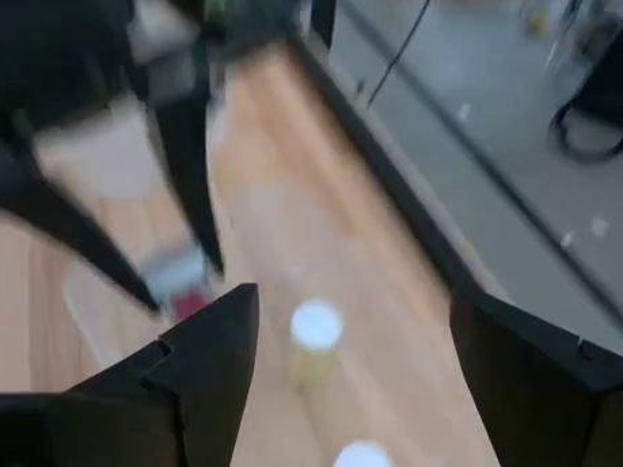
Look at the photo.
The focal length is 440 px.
Would a 14 mm slot accommodate the white cap @ <316, 318> widthwise? (Y/N) Answer: N
Estimate the camera's range to the white cap @ <316, 318>. Answer in millimetres. Number only. Answer: 233
